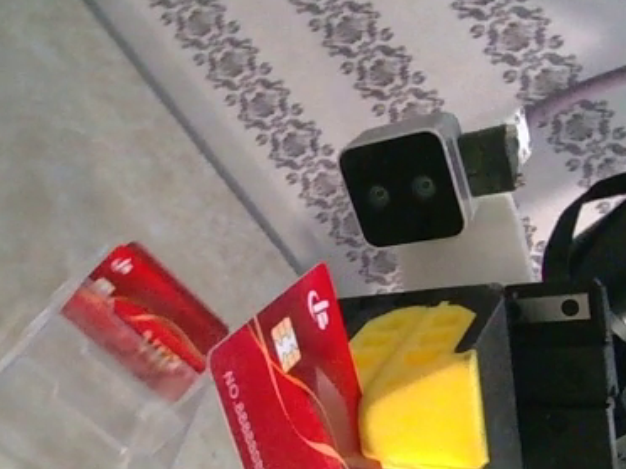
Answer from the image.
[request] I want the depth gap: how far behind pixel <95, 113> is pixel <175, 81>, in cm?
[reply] About 19.3 cm.
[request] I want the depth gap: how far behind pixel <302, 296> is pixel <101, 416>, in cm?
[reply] About 24.2 cm.
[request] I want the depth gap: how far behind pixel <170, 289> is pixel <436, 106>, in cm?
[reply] About 34.8 cm.
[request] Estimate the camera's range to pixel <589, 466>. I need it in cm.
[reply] About 21.5 cm.
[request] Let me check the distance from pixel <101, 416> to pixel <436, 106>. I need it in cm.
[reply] About 50.9 cm.
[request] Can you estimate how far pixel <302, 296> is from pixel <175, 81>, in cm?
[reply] About 70.7 cm.
